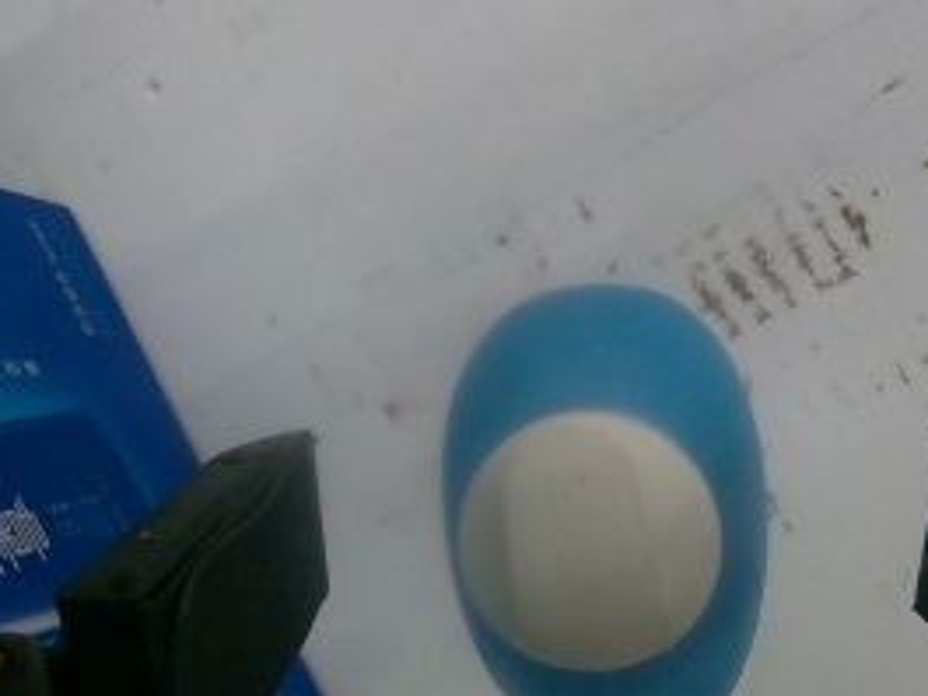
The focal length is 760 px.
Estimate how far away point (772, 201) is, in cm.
26.9
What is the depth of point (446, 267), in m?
0.284
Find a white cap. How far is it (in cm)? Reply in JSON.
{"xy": [590, 540], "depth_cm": 8.7}
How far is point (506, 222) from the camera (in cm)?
28.0
